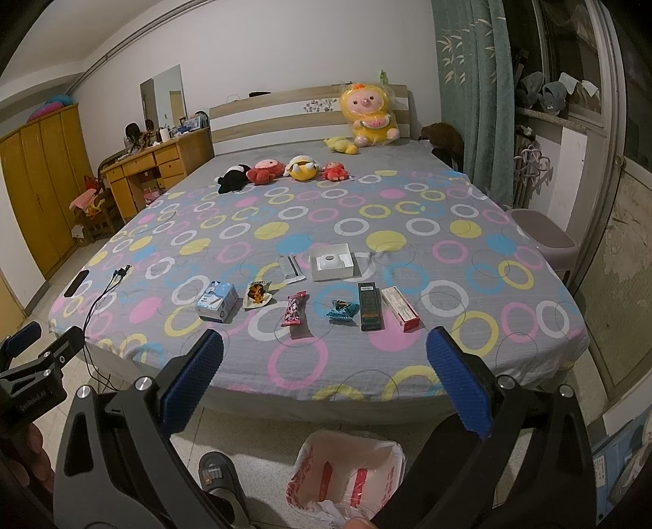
### Tell me how far into the scene the bin bag @ [346, 476] sits, measured from the camera. I need it in inches. Digits only.
20.6

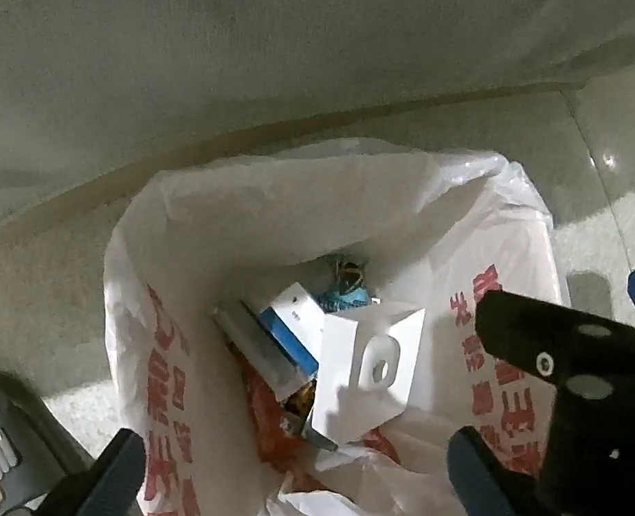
### Tell me how far into the scene the teal wrapper @ [344, 284] sits, measured from the camera. I need it in inches. Digits only.
14.4

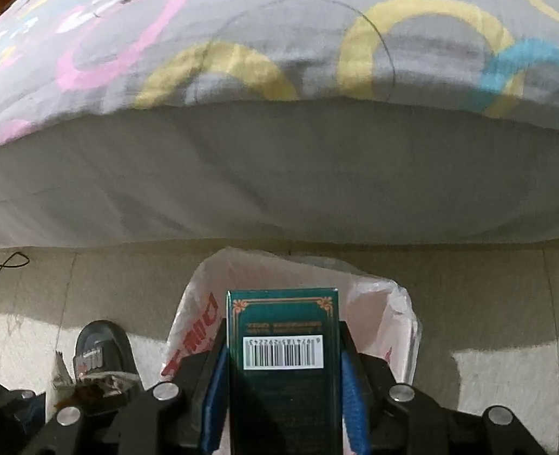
### Tell me how far into the scene the tall dark green box @ [286, 416] sits, measured from the camera. I need it in inches. Digits only.
3.5

